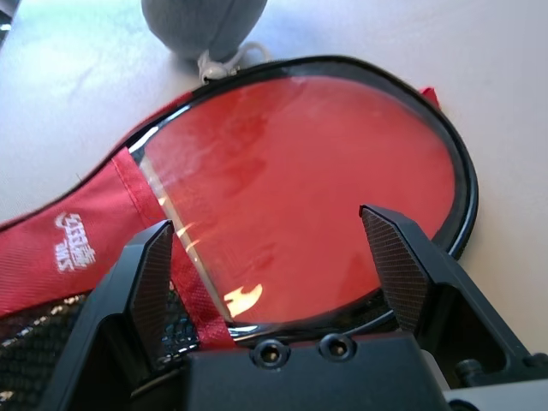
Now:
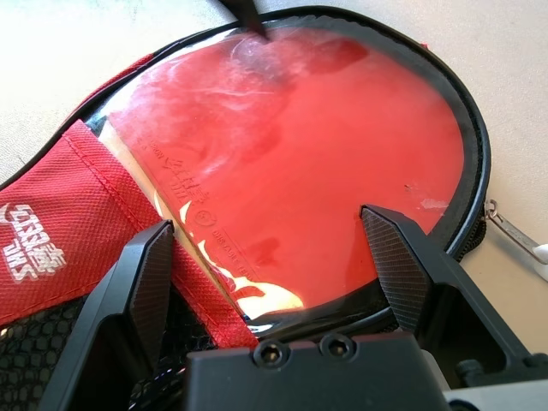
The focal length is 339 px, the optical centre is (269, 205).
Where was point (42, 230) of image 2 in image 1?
[84, 235]
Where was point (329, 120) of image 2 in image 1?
[334, 164]
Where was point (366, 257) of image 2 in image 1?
[348, 288]
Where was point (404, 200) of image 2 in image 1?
hidden
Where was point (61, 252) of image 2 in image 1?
[93, 251]
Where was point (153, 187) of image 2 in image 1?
[173, 208]
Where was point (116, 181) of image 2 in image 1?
[144, 201]
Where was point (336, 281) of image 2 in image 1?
[318, 306]
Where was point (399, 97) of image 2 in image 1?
[402, 147]
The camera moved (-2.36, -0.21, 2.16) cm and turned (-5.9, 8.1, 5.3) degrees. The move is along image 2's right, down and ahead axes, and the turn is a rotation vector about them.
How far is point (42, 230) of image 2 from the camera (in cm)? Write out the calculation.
Match in image 1: (84, 235)
Lens distortion: small
Without the rotation = (84, 235) rotated by (5.9, -8.1, -5.3) degrees = (20, 222)
Shift in x = 20 - 42 = -22 px
Pixels from centre = 20 - 269 = -249 px
Depth = (focal length · move right - pixels from centre · move ahead) / shift = (339 · (-2.36) - (-249) · 2.16) / (-22) = (-800.04 - (-537.84)) / (-22) = -262.2 / (-22) = 11.9 cm
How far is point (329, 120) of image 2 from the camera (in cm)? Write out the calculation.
Match in image 1: (334, 164)
Lens distortion: small
Without the rotation = (334, 164) rotated by (5.9, -8.1, -5.3) degrees = (280, 125)
Shift in x = 280 - 329 = -49 px
Pixels from centre = 280 - 269 = 11 px
Depth = (focal length · move right - pixels from centre · move ahead) / shift = (339 · (-2.36) - 11 · 2.16) / (-49) = (-800.04 - 23.76) / (-49) = -823.8 / (-49) = 16.8 cm
